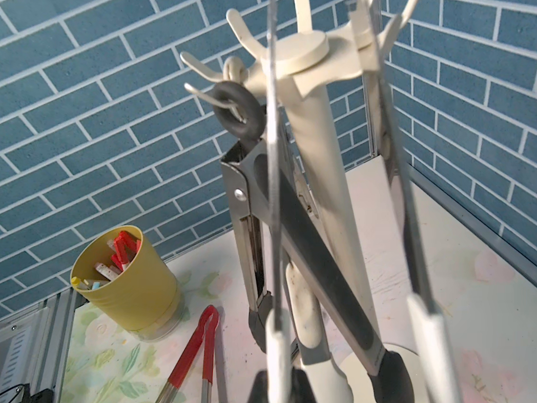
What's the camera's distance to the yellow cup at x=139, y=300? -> 48.9 cm
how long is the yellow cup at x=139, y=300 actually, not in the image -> 18.9 cm
